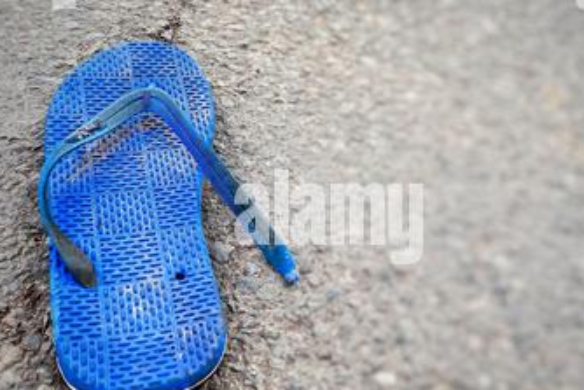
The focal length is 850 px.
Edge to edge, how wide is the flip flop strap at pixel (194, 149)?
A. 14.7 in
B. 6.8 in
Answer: B
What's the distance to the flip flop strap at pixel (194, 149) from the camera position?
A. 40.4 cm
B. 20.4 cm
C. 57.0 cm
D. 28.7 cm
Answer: C
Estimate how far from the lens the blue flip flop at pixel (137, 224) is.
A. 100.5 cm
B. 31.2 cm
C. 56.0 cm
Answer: C
